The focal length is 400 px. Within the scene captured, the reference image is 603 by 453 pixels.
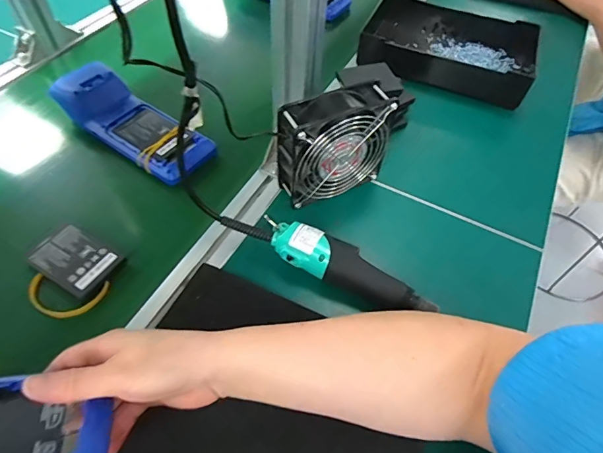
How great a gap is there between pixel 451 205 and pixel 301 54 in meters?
0.246

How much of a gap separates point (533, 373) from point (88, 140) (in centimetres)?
56.4

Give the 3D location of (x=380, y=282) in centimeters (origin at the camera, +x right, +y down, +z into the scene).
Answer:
(7.7, 5.5, 38.8)

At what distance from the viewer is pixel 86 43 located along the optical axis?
2.169ft

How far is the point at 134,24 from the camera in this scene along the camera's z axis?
0.691 meters

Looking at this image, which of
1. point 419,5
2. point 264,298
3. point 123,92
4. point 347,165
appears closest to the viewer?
point 264,298

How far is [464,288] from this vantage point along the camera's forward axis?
45.9cm

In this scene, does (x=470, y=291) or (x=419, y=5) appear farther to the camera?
(x=419, y=5)

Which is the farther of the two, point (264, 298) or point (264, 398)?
point (264, 298)

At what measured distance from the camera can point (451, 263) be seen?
1.538 feet

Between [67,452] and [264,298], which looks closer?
[67,452]

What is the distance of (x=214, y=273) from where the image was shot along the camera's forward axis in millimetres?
402

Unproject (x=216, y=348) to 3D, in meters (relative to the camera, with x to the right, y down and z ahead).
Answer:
(-0.059, 0.086, 0.278)

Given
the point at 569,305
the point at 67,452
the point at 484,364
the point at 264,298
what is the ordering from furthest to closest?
the point at 569,305, the point at 264,298, the point at 484,364, the point at 67,452

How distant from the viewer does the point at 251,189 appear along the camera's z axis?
490 millimetres

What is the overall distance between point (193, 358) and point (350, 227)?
27.2cm

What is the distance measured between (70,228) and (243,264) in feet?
0.638

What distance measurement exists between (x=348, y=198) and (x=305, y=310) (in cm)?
16.9

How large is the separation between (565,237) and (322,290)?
126.4cm

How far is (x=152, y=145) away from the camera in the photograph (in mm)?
491

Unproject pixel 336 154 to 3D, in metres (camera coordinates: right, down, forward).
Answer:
(0.038, -0.077, 0.429)

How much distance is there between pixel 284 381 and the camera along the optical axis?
286 mm

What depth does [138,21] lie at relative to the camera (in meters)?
0.690
